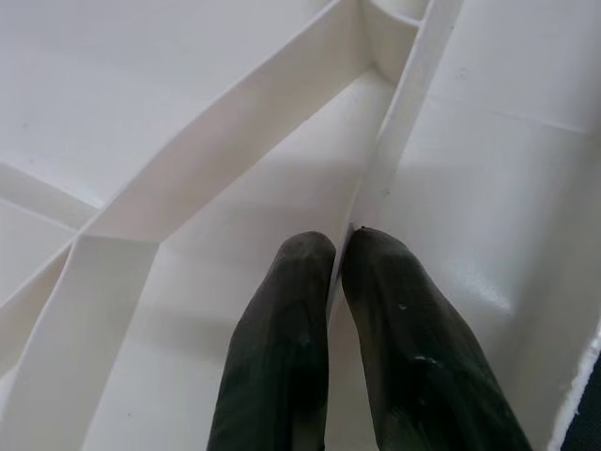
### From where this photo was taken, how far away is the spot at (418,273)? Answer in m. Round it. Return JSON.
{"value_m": 0.07}

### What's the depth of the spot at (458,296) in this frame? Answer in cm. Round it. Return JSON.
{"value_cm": 11}

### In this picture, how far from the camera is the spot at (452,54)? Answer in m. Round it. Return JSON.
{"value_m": 0.12}

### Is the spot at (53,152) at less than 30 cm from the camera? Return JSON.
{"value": true}

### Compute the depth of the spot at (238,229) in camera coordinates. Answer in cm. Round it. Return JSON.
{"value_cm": 13}

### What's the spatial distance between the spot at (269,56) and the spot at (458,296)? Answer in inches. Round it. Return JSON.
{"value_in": 3}

